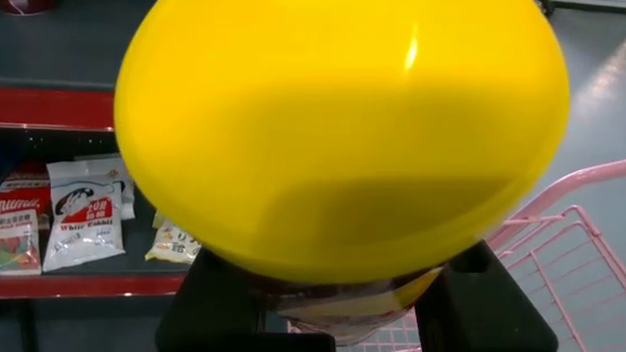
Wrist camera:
The surface at [148, 329] has a depth from the camera of 38.3 inches.
The estimated depth of the surface at [91, 16] from the camera is 18.6 inches.
Ranking the surface at [615, 130] and the surface at [105, 152] by depth, the farther comes out as the surface at [615, 130].
The range from the camera to the surface at [84, 75] is 15.0 inches.
Of the surface at [101, 231] and the surface at [77, 15], the one sitting further away is the surface at [101, 231].
The estimated distance from the surface at [105, 152] to the surface at [77, 15] is 16.8 inches.
